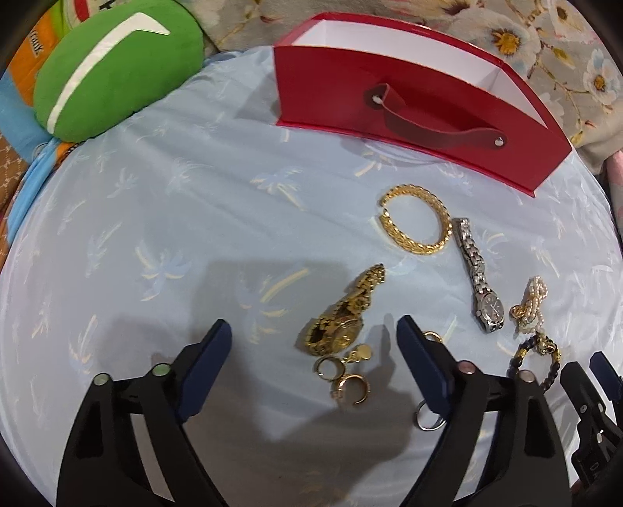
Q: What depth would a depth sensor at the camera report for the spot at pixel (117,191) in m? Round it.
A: 0.18
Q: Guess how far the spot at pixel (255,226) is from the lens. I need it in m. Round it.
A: 0.16
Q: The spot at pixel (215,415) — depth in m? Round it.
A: 0.10
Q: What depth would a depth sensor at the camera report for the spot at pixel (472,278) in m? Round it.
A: 0.14
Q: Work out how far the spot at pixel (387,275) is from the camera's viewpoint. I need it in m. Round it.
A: 0.14
